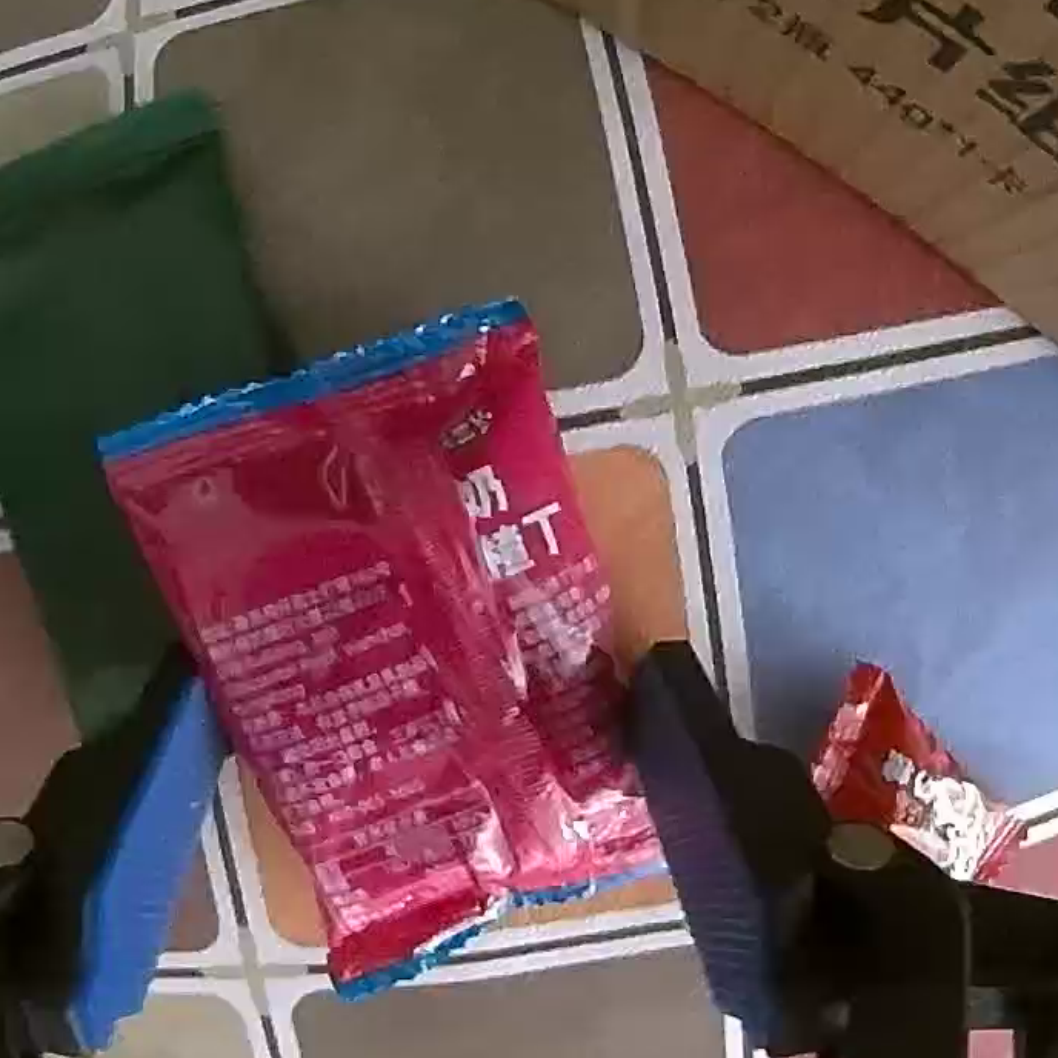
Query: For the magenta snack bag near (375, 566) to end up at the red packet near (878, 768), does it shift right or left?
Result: right
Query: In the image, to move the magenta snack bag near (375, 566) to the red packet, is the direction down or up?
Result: down
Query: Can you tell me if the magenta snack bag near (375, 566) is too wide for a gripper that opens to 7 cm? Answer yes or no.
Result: no
